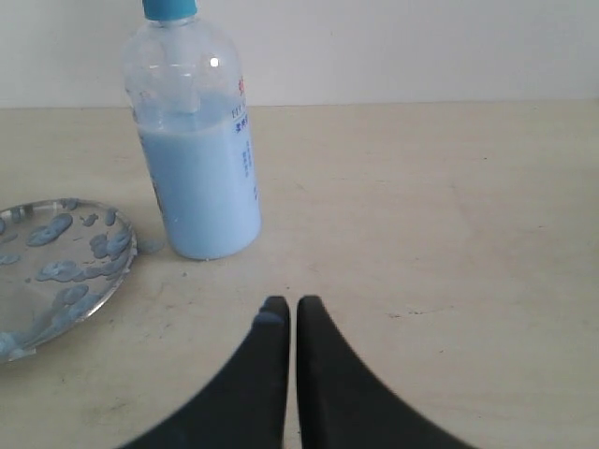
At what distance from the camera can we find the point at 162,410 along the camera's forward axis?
0.971 ft

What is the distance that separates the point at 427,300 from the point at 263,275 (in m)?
0.134

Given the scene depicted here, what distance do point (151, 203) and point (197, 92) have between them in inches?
8.08

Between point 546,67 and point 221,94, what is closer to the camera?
point 221,94

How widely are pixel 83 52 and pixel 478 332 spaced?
609mm

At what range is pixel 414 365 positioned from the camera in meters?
0.313

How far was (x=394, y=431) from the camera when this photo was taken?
0.063 m

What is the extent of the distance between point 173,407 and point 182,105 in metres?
0.200

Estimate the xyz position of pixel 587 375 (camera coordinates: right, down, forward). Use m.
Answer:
(0.187, 0.110, 0.300)

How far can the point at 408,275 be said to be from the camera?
1.257 feet

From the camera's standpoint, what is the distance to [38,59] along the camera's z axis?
2.150ft

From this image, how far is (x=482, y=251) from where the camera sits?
40.2cm

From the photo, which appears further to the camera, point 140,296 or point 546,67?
point 546,67

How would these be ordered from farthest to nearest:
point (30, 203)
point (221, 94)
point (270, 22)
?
point (270, 22), point (30, 203), point (221, 94)

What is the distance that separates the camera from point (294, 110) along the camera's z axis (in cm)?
66.2

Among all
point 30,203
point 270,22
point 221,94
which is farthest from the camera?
point 270,22

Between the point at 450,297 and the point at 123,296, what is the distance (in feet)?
0.864

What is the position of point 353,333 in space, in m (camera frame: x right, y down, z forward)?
(0.040, 0.093, 0.337)

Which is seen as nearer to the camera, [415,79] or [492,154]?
[492,154]

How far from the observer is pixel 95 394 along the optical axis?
30.8 centimetres

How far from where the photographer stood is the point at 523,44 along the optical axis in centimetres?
59.5

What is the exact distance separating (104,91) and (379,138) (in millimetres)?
410

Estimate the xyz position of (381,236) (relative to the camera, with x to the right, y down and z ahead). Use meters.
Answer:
(0.077, 0.028, 0.426)
